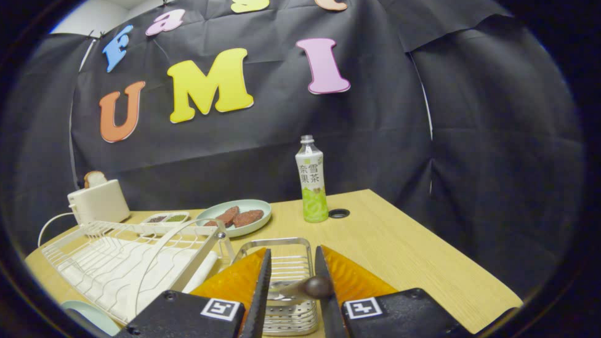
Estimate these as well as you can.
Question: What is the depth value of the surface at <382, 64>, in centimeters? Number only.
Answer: 66.4

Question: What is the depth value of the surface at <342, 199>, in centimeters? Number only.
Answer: 53.5

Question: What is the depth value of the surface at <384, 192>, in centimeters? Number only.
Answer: 74.9

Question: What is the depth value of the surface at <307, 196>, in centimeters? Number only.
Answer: 42.0

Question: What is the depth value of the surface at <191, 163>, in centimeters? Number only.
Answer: 67.0

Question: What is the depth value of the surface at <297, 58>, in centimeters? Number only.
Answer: 65.1

